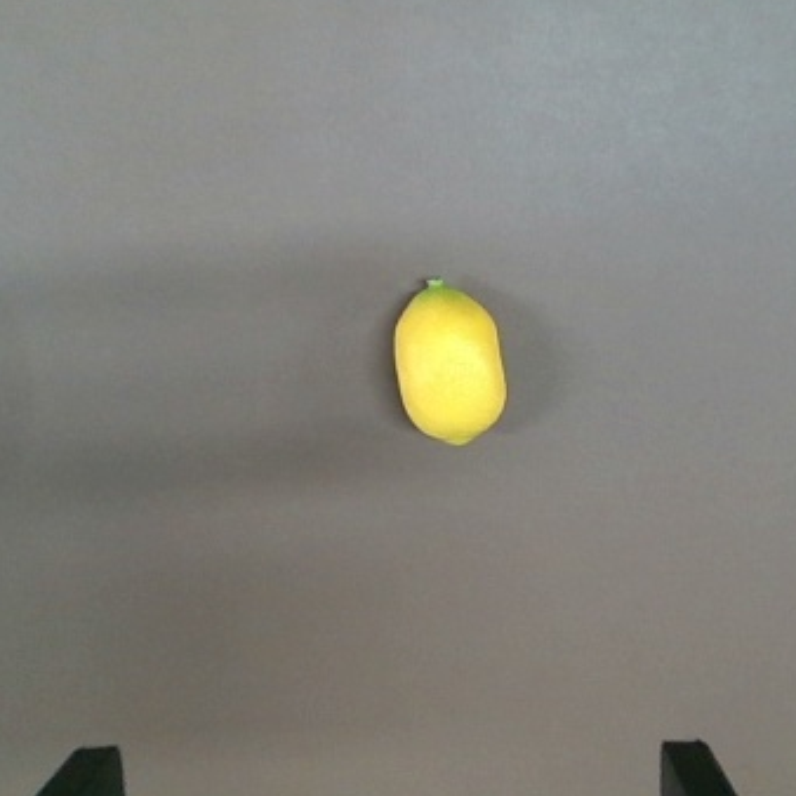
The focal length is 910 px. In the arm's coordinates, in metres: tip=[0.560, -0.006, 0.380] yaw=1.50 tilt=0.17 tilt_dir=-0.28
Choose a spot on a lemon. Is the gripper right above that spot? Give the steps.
Lemon: pixel (453, 385)
Spot straight below the gripper: (450, 363)
Gap right in the image ≈ 0.001 m
Gap up in the image ≈ -0.011 m
Image right, in the arm's axes = (cos(yaw), sin(yaw)) = (cos(1.50), sin(1.50)) = (0.071, 0.997)
Image up, in the arm's axes = (-sin(yaw), cos(yaw)) = (-0.997, 0.071)
Move = gap right · image right + gap up · image up = 0.001 · (0.071, 0.997) + (-0.011) · (-0.997, 0.071) = (0.011, 0.000) m
Goal = tip + move = (0.560, -0.006) + (0.011, 0.000) = (0.571, -0.006) m
Distance to move = √(0.011² + 0.000²) = 0.011 m
Lined up (within 0.02 m)? 0.011 < 0.02, so yes
